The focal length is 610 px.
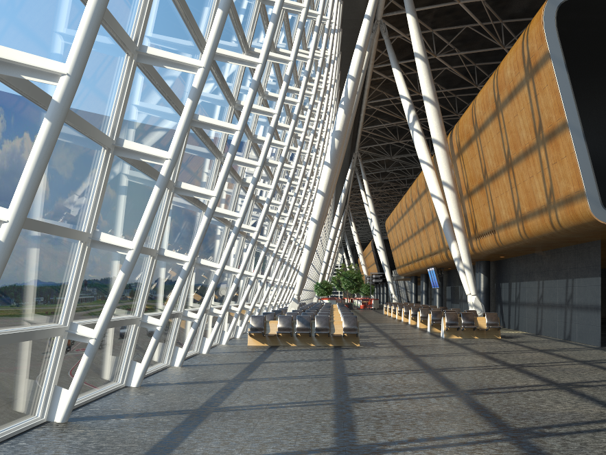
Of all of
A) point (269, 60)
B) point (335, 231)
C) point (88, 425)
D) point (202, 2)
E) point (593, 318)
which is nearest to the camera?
point (88, 425)

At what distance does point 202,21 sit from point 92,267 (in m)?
4.36

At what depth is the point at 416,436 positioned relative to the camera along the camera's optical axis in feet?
20.2

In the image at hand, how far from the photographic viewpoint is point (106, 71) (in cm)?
678

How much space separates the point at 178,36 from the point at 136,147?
2.33m

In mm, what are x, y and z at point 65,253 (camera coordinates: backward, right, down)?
(-6712, -2632, 292)

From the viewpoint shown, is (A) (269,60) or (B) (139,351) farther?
(A) (269,60)

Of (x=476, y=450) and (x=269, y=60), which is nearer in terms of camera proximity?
(x=476, y=450)

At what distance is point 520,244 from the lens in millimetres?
19527

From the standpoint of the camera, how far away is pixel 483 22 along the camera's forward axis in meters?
37.5

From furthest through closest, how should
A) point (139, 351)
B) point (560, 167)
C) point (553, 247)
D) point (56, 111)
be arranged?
1. point (553, 247)
2. point (560, 167)
3. point (139, 351)
4. point (56, 111)

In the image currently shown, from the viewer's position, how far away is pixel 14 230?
4350 mm

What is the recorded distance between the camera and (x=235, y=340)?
62.7 feet

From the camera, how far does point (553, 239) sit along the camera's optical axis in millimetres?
17289

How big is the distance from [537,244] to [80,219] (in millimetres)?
15553

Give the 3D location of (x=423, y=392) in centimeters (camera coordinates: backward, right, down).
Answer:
(-904, 185, 251)

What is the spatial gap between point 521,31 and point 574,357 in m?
30.3

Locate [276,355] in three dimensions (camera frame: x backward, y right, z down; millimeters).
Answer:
(-14414, -632, 3103)

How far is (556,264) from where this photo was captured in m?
20.5

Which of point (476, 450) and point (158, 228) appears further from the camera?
point (158, 228)

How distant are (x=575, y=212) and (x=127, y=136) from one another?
10.9 meters

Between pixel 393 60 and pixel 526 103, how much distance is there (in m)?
14.3

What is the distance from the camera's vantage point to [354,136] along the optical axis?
5057 cm
